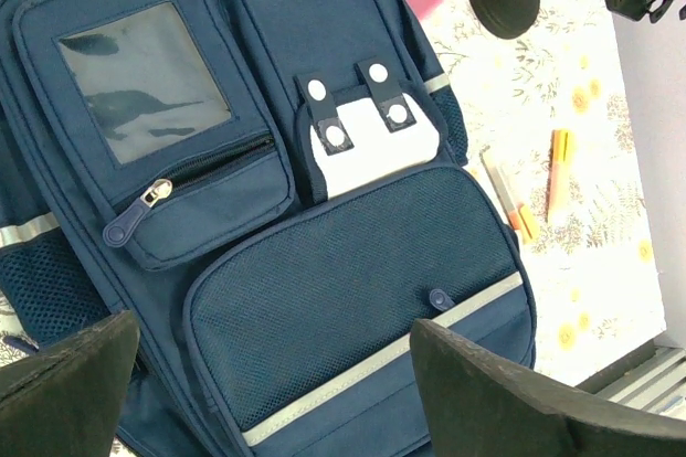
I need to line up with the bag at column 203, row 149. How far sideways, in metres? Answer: 0.041 m to the left, roughly.
